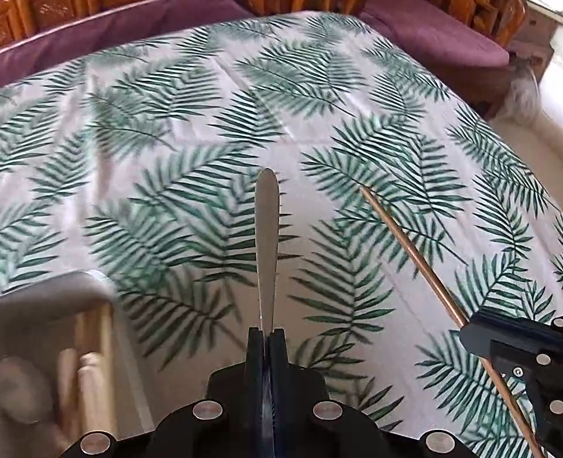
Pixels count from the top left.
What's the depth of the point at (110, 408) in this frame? 194 mm from the camera.
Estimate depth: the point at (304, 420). The point at (304, 420) sits about 84 mm away.
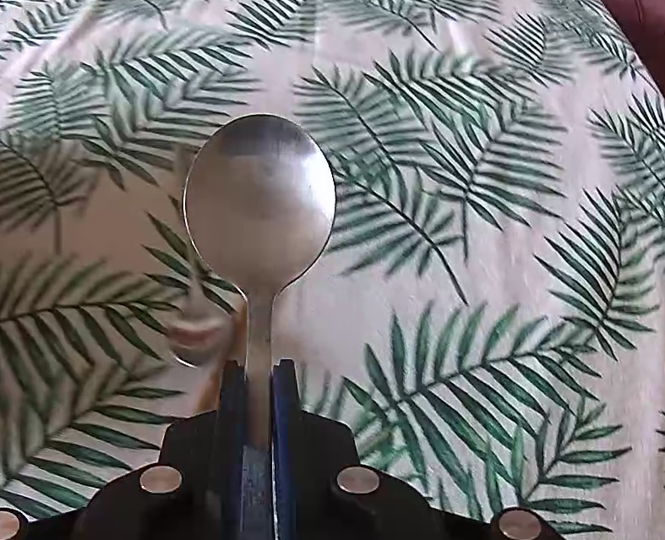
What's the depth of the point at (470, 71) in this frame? 348 mm from the camera.
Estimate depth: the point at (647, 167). The point at (647, 167) sits about 315 mm away.
